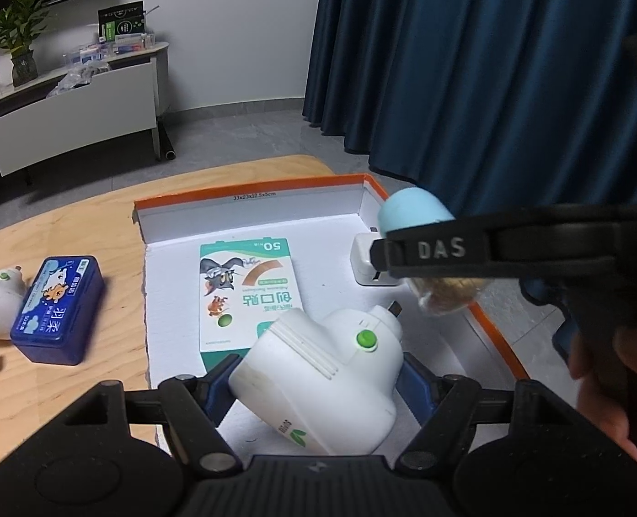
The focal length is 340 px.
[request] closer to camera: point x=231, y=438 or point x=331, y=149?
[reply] point x=231, y=438
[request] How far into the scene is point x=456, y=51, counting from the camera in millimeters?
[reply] 842 mm
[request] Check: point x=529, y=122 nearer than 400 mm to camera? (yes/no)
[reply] no
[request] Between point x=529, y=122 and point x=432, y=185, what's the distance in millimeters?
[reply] 414 mm
